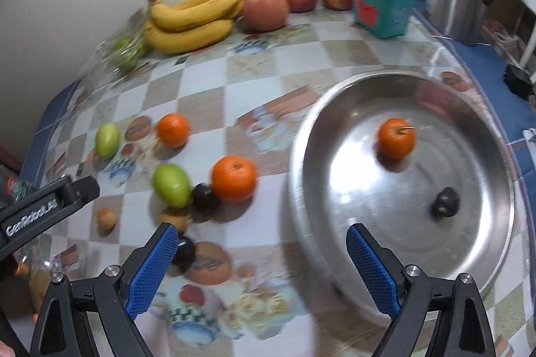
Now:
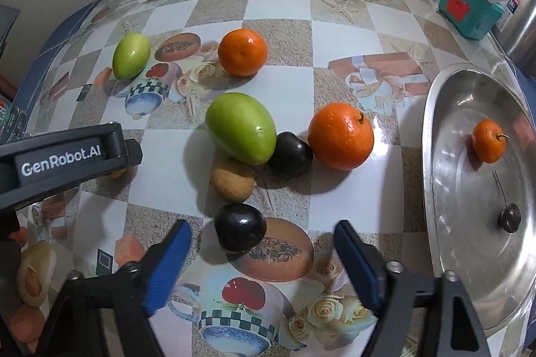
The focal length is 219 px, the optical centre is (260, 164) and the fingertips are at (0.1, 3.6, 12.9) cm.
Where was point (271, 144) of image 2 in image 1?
[185, 194]
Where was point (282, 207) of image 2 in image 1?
[208, 234]
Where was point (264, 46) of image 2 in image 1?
[186, 123]
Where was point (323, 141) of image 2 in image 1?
[214, 186]
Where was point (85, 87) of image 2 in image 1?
[80, 165]
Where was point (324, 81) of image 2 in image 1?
[231, 137]
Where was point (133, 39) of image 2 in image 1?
[107, 128]
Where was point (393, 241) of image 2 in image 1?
[295, 248]
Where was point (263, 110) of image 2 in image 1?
[180, 172]
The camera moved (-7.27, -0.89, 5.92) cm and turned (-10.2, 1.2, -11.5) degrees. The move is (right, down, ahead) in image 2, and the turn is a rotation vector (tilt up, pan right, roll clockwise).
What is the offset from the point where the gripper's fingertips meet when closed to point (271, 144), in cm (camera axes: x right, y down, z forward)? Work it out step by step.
Same point in image 1: (185, 194)
Lens distortion: small
With the camera's turn undone = (185, 194) rotated by (10.2, -1.2, 11.5) degrees = (179, 139)
Shift in x = 179 - 271 = -92 px
Pixels from centre = 179 - 260 = -81 px
Depth = (focal length * move right - pixels from centre * move ahead) / shift = (219 * (-7.27) - (-81) * 5.92) / (-92) = (-1592.13 - (-479.52)) / (-92) = -1112.61 / (-92) = 12.1 cm
Right of the camera = (x - centre x) * depth / focal length = (271 - 260) * 12.1 / 219 = 0.6 cm
Down from the camera = (y - centre y) * depth / focal length = (144 - 164) * 12.1 / 219 = -1.1 cm
From the fingertips = (right, down, depth) - fingertips = (0.6, -1.1, 12.1) - (0.1, 3.6, 12.9) = (0.5, -4.7, -0.8) cm
Would closing now pinch that exact spot? no
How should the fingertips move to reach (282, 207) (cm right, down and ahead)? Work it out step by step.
Same point in image 1: (208, 234)
Lens distortion: small
With the camera's turn undone = (208, 234) rotated by (10.2, -1.2, 11.5) degrees = (196, 182)
Shift in x = 196 - 282 = -86 px
Pixels from centre = 196 - 260 = -64 px
Depth = (focal length * move right - pixels from centre * move ahead) / shift = (219 * (-7.27) - (-64) * 5.92) / (-86) = (-1592.13 - (-378.88)) / (-86) = -1213.25 / (-86) = 14.1 cm
Right of the camera = (x - centre x) * depth / focal length = (282 - 260) * 14.1 / 219 = 1.4 cm
Down from the camera = (y - centre y) * depth / focal length = (207 - 164) * 14.1 / 219 = 2.8 cm
From the fingertips = (right, down, depth) - fingertips = (1.4, 2.8, 14.1) - (0.1, 3.6, 12.9) = (1.3, -0.8, 1.2) cm
Would closing now pinch that exact spot? maybe
